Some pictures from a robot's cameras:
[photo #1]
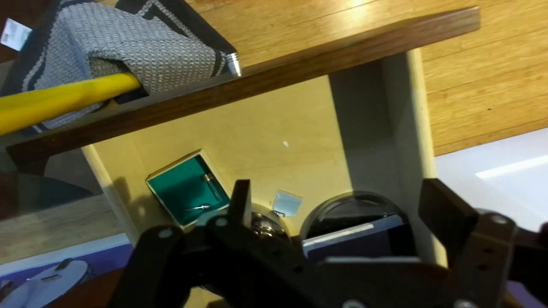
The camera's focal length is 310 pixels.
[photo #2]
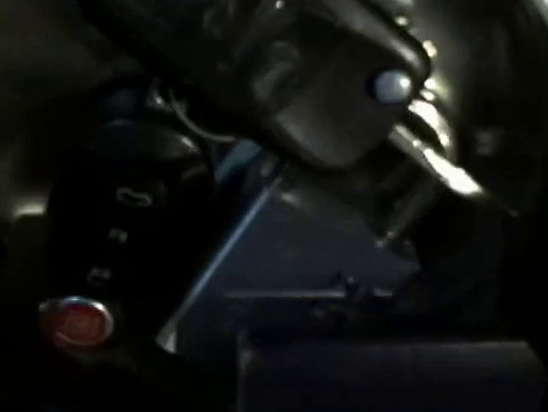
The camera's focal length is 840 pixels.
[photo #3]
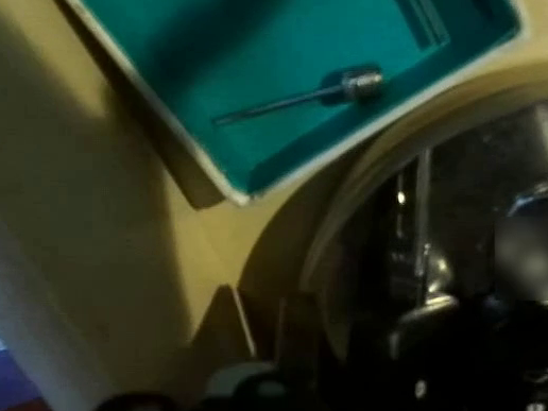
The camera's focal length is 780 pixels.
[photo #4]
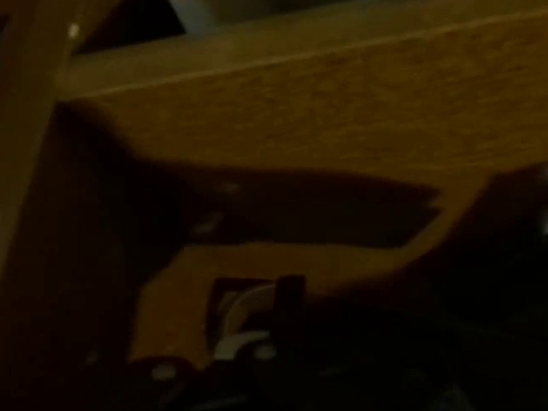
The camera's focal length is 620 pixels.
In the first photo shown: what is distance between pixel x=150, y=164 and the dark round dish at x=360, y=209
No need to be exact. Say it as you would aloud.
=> Twenty-five centimetres
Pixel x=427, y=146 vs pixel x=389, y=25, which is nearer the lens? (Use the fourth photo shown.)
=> Pixel x=389, y=25
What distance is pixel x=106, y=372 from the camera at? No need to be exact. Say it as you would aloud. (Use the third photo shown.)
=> Thirteen centimetres
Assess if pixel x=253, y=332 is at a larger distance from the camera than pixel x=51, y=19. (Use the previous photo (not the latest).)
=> Yes
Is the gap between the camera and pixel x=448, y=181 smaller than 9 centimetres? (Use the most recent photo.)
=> No
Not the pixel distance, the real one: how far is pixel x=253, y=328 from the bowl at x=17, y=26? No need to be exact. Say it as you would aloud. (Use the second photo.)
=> Eight centimetres
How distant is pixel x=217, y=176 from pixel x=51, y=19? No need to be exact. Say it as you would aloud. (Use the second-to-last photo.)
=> Four centimetres
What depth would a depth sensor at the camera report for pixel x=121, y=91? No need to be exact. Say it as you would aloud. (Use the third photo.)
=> Seventeen centimetres
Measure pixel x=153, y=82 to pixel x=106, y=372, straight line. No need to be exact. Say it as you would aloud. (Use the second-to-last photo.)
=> Six centimetres
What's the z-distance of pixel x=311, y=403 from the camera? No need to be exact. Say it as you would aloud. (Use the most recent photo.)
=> Ten centimetres
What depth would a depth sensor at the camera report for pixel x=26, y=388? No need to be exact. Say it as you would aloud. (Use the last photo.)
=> Fourteen centimetres
